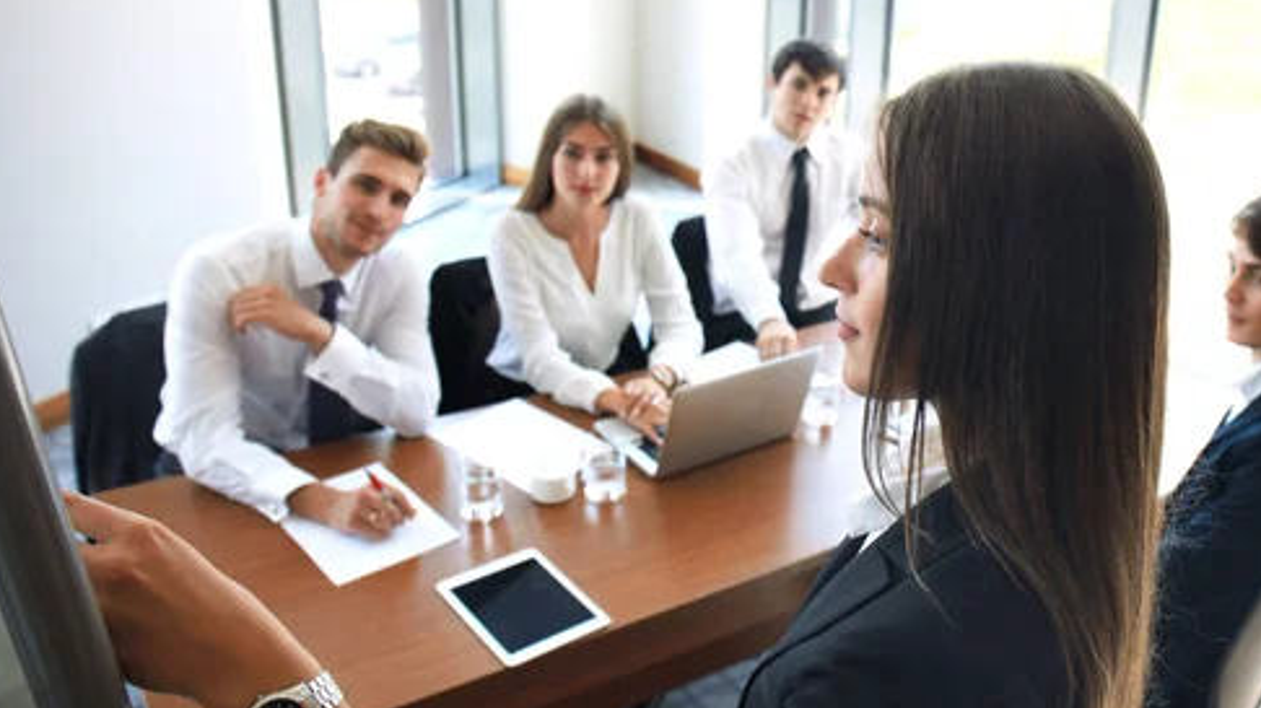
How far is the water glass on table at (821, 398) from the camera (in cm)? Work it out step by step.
Edges: (830, 373), (816, 431)
Real size ≈ 12.3 cm
Size in the image = √((830 − 816)² + (431 − 373)²) = 60 px
Focal length ≈ 1190 px
Distance from the camera = focal length × real size ÷ size in the image = 1190 × 12.3 ÷ 60 = 243.9 cm
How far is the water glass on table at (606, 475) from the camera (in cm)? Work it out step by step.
Edges: (604, 447), (603, 504)
Real size ≈ 10.1 cm
Size in the image = √((604 − 603)² + (504 − 447)²) = 57 px
Distance from the camera = focal length × real size ÷ size in the image = 1190 × 10.1 ÷ 57 = 210.9 cm
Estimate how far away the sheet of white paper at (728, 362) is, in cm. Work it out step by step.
Edges: (686, 380), (758, 354)
Real size ≈ 18.5 cm
Size in the image = √((758 − 686)² + (380 − 354)²) = 77 px
Distance from the camera = focal length × real size ÷ size in the image = 1190 × 18.5 ÷ 77 = 285.9 cm
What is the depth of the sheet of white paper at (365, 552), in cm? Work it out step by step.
Edges: (327, 480), (401, 564)
Real size ≈ 18.1 cm
Size in the image = √((401 − 327)² + (564 − 480)²) = 112 px
Distance from the camera = focal length × real size ÷ size in the image = 1190 × 18.1 ÷ 112 = 192.3 cm
